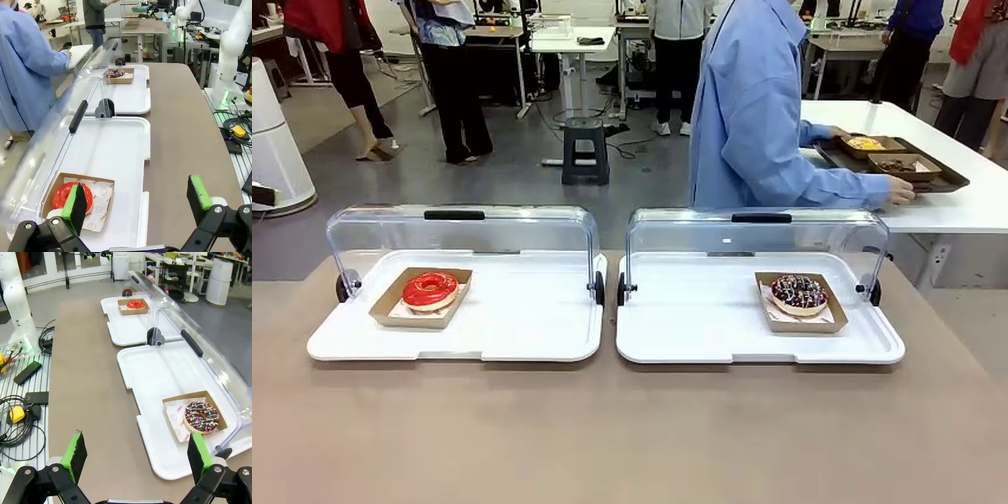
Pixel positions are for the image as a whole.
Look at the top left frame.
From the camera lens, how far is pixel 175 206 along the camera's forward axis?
0.40m

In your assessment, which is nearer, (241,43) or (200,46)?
(241,43)

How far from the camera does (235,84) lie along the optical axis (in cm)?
89.7

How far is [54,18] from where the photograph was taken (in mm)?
3760

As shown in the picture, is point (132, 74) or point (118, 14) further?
point (118, 14)

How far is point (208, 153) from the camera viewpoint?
0.52 meters

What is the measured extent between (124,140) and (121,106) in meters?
0.19

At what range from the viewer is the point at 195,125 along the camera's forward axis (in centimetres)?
62.3

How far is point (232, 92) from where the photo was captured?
906 mm

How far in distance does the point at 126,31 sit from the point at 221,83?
1530mm

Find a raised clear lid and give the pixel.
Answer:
(56, 136)

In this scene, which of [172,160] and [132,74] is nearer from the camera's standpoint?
[172,160]

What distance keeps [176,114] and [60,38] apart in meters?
3.96

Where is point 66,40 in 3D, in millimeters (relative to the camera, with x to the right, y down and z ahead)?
(-1308, -1914, 3792)

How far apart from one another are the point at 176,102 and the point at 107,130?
0.32 m

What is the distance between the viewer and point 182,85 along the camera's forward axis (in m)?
0.85

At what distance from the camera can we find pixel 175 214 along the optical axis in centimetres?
38.2

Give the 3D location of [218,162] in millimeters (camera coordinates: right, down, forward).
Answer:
(263, 101, 490)

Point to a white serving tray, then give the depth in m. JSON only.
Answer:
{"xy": [119, 152], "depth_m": 0.532}
